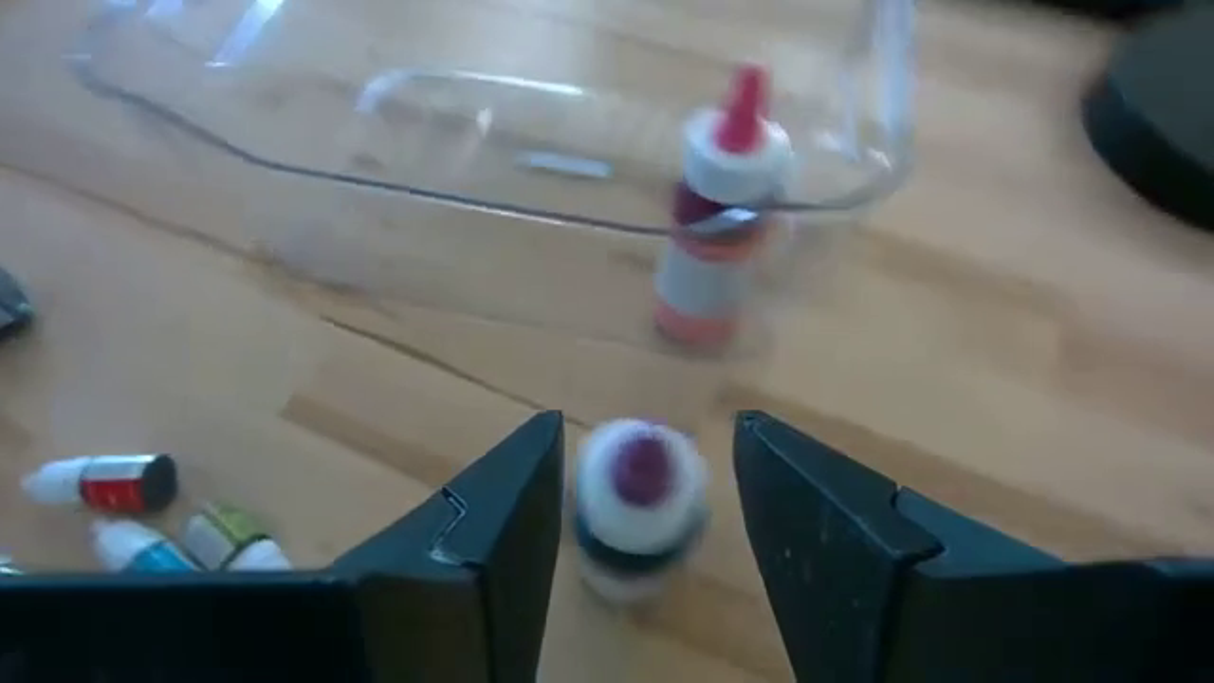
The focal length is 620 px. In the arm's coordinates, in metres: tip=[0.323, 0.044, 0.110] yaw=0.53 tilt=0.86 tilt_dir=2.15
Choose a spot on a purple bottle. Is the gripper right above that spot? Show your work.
Purple bottle: pixel (642, 498)
Spot straight below the gripper: (662, 480)
Gap right in the image ≈ -0.004 m
Gap up in the image ≈ -0.003 m
Image right, in the arm's axes = (cos(yaw), sin(yaw)) = (cos(0.53), sin(0.53)) = (0.863, 0.506)
Image up, in the arm's axes = (-sin(yaw), cos(yaw)) = (-0.506, 0.863)
Move = gap right × image right + gap up × image up = -0.004 × (0.863, 0.506) + (-0.003) × (-0.506, 0.863) = (-0.002, -0.005) m
New position = tip + move = (0.323, 0.044) + (-0.002, -0.005) = (0.321, 0.039) m
Distance to move = √((-0.002)² + (-0.005)²) = 0.005 m
Lined up (within 0.02 m)? 0.005 < 0.02, so yes
